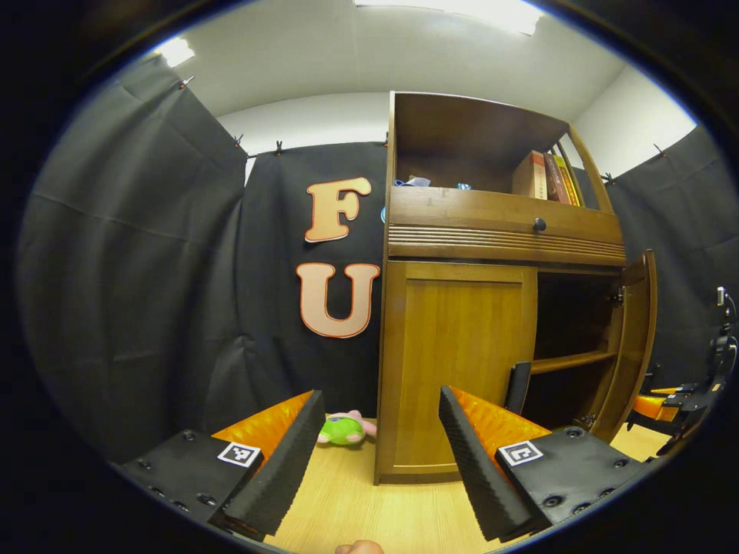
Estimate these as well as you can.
more distant: the shoe cabinet near 496,231 or the surface at 208,386 = The surface at 208,386
distance camera to the dark round knob near 539,225 = 37.6 centimeters
the surface at 521,275 observed depth = 38.9 centimeters
distance from camera to the surface at 590,305 = 46.6 centimeters
